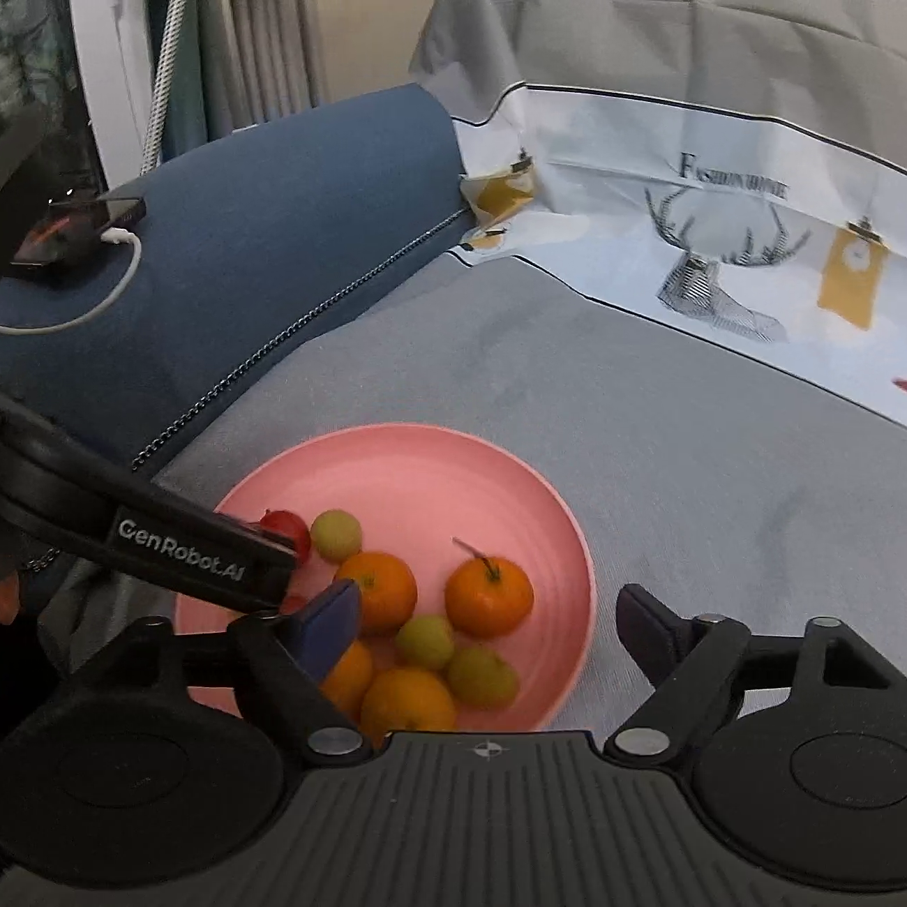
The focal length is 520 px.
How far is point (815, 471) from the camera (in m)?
0.301
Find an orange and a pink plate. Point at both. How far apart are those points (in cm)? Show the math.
Orange: pixel (388, 587), depth ≈ 21.5 cm
Pink plate: pixel (418, 486), depth ≈ 28.2 cm
Gap across the image ≈ 4.0 cm
Depth gap = 28.2 − 21.5 = 6.7 cm
Straight-line distance = √(gap across the image² + depth gap²) = √(4.0² + 6.7²) = 7.8 cm
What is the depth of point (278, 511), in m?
0.250
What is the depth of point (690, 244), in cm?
47.8
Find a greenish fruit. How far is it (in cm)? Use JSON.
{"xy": [338, 534], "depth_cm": 24.4}
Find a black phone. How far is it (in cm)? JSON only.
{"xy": [70, 231], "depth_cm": 20.0}
